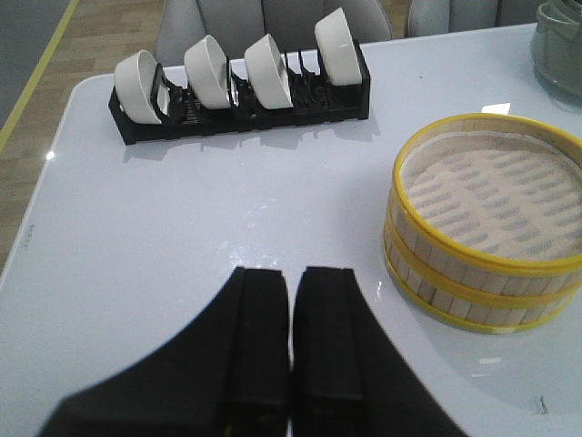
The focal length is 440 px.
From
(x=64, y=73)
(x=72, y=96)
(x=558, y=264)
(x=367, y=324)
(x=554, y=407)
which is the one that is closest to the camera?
(x=367, y=324)

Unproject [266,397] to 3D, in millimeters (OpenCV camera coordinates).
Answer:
(-4, 33, 73)

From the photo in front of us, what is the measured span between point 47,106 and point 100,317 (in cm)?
215.0

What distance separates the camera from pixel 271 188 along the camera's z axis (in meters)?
0.643

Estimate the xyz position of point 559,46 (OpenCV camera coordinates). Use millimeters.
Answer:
(412, -232, 691)

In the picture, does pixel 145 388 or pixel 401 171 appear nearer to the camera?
pixel 145 388

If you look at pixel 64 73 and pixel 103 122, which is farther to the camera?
pixel 64 73

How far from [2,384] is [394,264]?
44.4 cm

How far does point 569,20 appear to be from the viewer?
65.6cm

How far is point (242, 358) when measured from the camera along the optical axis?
8.2 centimetres

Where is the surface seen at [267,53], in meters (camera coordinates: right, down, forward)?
(-0.035, -0.214, 0.662)

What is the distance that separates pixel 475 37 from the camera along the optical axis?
874mm

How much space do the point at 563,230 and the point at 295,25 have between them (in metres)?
0.709

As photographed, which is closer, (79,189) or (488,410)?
(488,410)

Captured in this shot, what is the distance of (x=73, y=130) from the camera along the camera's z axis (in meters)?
0.761

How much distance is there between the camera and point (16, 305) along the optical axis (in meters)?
0.541

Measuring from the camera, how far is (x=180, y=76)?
0.831 metres

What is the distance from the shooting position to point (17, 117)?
89.07 inches

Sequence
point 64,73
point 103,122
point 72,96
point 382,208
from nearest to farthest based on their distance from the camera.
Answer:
point 382,208 → point 103,122 → point 72,96 → point 64,73

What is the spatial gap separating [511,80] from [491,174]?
13.95 inches

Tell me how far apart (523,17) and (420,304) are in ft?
2.555

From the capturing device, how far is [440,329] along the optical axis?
18.98 inches

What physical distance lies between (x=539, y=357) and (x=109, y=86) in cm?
79.9
